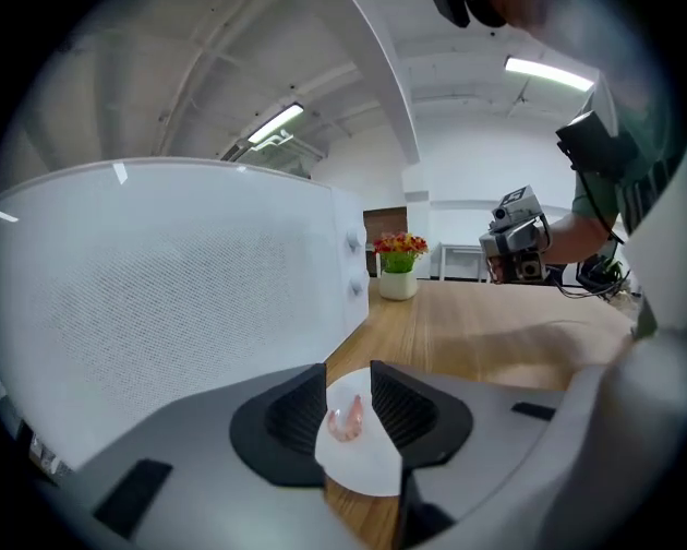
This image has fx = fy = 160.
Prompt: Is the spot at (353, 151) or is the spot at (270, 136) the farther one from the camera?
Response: The spot at (353, 151).

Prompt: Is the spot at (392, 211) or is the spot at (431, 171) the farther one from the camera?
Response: The spot at (392, 211).

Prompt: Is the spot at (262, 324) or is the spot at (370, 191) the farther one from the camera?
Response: The spot at (370, 191).

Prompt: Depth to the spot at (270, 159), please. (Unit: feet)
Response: About 11.5 feet.

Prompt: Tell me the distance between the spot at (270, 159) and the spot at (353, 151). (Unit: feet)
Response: About 7.0 feet.

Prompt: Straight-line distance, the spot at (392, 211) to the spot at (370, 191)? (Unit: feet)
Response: About 1.9 feet.

